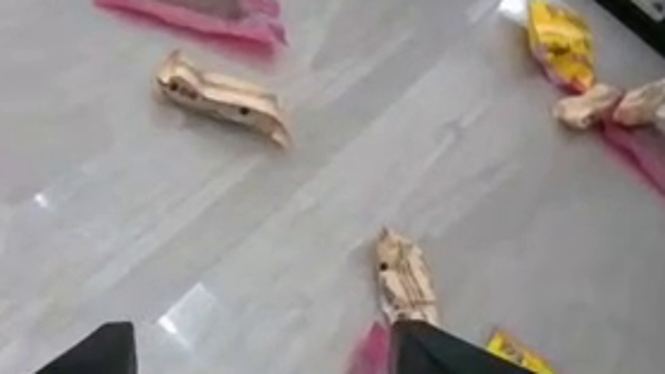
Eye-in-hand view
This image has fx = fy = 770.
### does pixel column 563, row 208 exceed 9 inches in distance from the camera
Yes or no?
yes

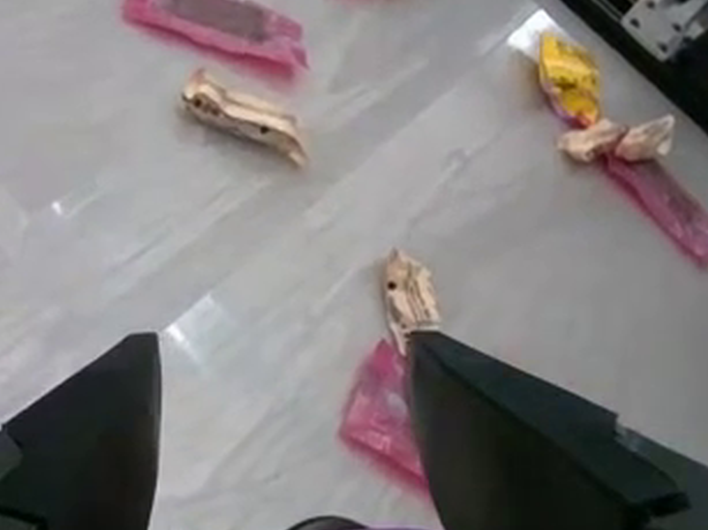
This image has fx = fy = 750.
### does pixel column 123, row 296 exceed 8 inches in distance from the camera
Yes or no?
yes

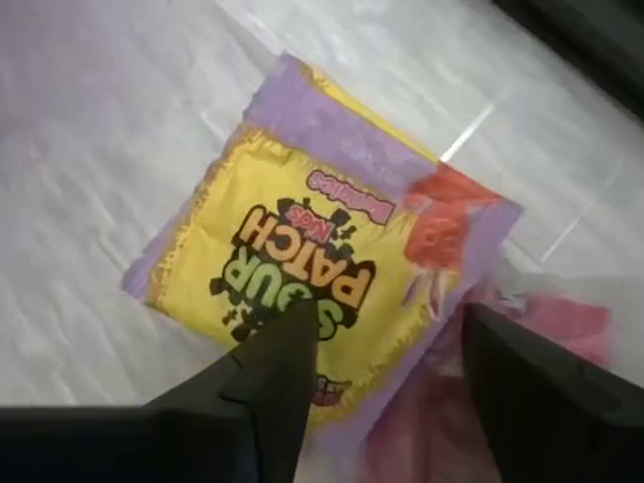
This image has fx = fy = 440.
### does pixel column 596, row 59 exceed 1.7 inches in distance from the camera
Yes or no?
yes

